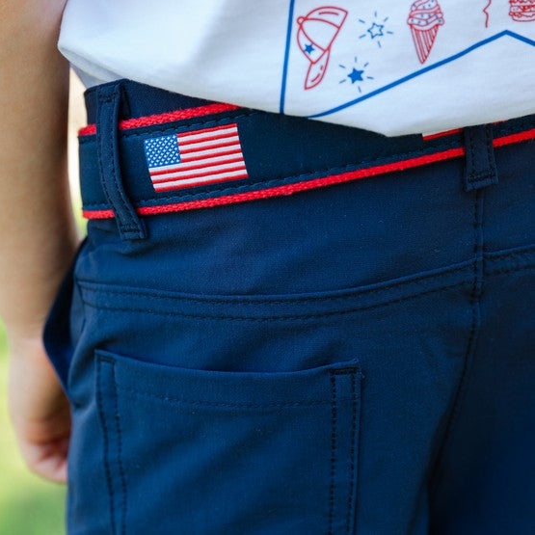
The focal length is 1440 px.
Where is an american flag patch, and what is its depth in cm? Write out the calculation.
Position in the image: (195, 158)
Endpoints: (147, 164), (241, 151)
Size in pixels = sqrt((241 - 147)^2 + (164 - 151)^2) = 95 px
True size ≈ 3.2 cm
Distance from the camera = focal length * true size / size in pixels = 1440 * 3.2 / 95 = 48.5 cm
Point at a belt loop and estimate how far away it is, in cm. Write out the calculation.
Position in the image: (114, 162)
Endpoints: (100, 85), (127, 239)
Size in pixels = sqrt((127 - 100)^2 + (239 - 85)^2) = 156 px
True size ≈ 5.4 cm
Distance from the camera = focal length * true size / size in pixels = 1440 * 5.4 / 156 = 49.8 cm
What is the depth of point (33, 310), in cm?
60.0
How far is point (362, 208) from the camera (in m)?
0.483
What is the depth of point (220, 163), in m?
0.487
